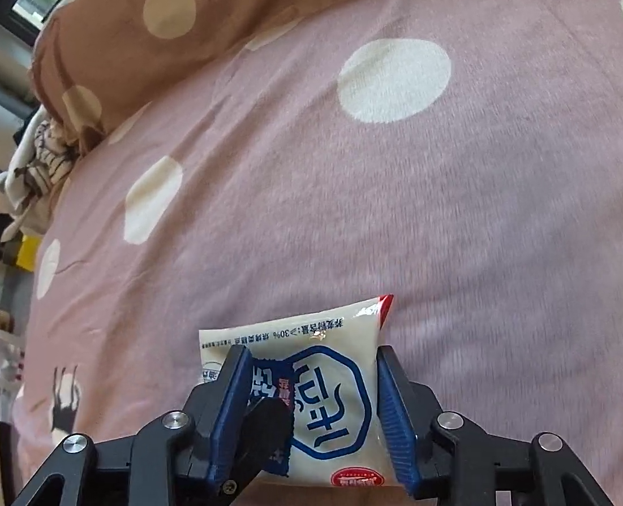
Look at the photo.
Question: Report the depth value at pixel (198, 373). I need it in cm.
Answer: 17.0cm

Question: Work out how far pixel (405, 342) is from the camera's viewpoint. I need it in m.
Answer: 0.126m

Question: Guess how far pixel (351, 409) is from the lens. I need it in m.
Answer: 0.106m

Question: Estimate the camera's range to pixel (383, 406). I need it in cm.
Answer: 9.7cm

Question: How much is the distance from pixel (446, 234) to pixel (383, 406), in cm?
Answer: 7.3cm

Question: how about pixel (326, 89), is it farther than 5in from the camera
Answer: yes

